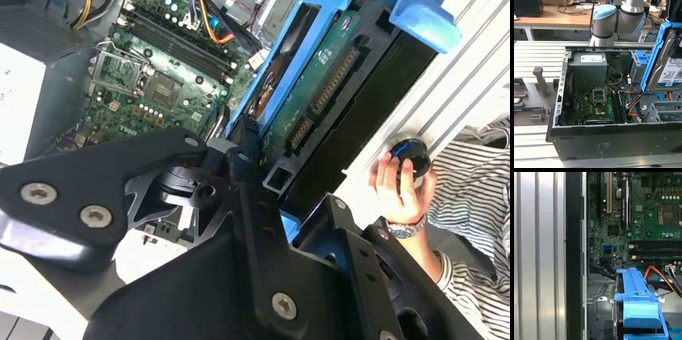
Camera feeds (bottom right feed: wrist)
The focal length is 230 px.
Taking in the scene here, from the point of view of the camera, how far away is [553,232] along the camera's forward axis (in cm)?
50.0

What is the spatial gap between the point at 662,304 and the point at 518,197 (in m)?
0.38

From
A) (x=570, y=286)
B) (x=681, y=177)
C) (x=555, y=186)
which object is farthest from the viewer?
(x=555, y=186)

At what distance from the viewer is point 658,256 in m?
0.44

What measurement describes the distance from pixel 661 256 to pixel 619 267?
0.282 ft

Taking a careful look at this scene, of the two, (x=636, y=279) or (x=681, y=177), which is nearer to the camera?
(x=636, y=279)

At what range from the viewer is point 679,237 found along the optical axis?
0.45m

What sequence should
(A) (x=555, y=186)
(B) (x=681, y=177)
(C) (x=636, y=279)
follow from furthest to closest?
(A) (x=555, y=186) → (B) (x=681, y=177) → (C) (x=636, y=279)

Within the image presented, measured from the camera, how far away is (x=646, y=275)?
1.379 ft

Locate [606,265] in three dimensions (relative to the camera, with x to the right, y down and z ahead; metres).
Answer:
(0.016, 0.018, 0.418)

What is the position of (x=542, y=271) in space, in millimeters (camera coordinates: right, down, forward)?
(-117, 33, 509)

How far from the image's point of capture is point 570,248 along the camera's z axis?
1.038ft

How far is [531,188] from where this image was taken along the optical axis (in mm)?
499

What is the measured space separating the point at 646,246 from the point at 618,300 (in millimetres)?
324

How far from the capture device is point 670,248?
44.3 cm

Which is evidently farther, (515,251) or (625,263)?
(515,251)

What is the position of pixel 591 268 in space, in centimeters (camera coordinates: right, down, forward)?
(-1.1, 2.3, 44.7)

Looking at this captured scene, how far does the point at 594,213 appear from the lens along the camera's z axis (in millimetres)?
464

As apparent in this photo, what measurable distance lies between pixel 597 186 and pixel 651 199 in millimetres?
111

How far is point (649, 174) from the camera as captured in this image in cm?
44.5

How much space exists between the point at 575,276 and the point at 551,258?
0.20 meters

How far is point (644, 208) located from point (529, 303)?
0.32 m

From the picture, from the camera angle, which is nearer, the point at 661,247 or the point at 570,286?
the point at 570,286
